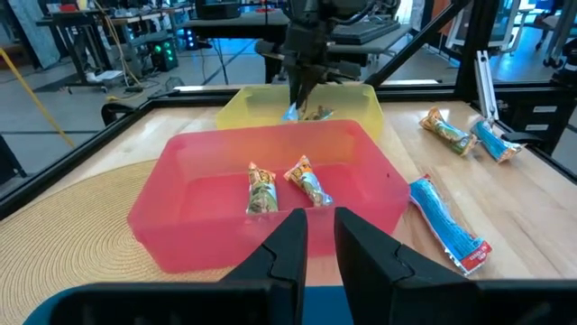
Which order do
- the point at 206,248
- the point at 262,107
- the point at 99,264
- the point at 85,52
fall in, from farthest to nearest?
the point at 85,52, the point at 262,107, the point at 99,264, the point at 206,248

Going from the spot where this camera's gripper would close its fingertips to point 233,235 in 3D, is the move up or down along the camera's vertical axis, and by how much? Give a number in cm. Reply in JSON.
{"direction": "down", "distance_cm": 4.3}

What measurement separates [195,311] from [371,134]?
433 mm

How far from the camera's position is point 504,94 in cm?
61.6

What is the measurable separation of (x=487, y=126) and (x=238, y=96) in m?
0.435

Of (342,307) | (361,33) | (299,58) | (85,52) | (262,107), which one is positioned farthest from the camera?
(85,52)

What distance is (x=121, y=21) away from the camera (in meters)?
3.486

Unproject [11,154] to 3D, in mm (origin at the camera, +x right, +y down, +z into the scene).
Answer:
(-1979, -78, 2048)

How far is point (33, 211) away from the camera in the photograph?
14.89 inches

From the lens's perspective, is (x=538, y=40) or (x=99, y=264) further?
(x=538, y=40)

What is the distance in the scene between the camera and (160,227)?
0.247m

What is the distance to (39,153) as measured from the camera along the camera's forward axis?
238.3cm

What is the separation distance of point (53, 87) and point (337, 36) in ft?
14.599

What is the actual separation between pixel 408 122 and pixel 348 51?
467 mm

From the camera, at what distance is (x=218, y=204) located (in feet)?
1.217

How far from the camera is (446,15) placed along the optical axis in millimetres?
582

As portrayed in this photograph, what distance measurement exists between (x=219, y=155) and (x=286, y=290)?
1.240 feet

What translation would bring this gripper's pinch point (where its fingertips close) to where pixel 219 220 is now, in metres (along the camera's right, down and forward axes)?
(-0.071, 0.028, 0.139)

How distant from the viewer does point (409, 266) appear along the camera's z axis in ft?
0.207

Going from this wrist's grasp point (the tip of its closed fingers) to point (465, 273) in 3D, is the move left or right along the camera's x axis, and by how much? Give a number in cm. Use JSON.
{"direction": "right", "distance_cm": 14.9}

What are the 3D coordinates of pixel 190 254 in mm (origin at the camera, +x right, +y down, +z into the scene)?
(-93, 81, 269)

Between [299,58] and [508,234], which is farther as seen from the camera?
[299,58]

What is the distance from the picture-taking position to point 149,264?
0.293 m

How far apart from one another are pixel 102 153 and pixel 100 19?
394.7cm

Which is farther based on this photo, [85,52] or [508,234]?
[85,52]

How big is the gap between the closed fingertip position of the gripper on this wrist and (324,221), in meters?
0.159

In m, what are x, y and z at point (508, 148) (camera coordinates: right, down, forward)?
(0.309, -0.025, 0.410)
